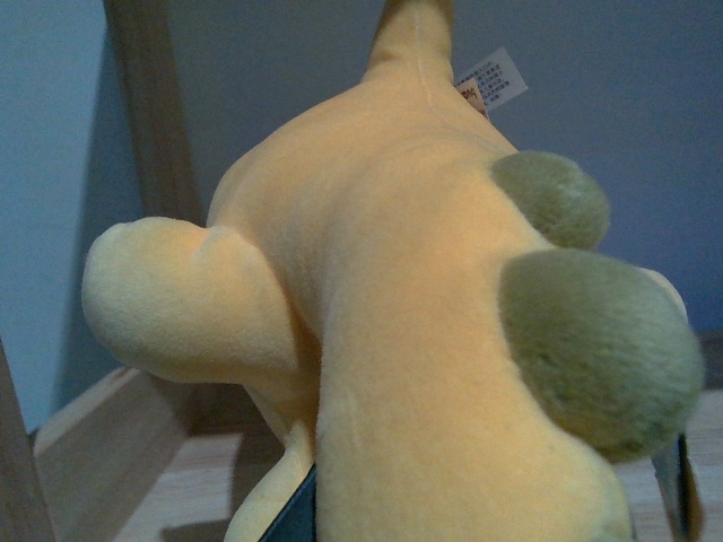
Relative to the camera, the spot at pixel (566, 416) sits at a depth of 2.1 inches.
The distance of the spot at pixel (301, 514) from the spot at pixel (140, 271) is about 3.1 inches.
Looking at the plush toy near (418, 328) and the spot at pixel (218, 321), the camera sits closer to the plush toy near (418, 328).
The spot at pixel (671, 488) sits 3.5 inches from the camera.
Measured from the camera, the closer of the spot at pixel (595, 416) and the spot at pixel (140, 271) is the spot at pixel (595, 416).
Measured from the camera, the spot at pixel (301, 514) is 2.6 inches away.
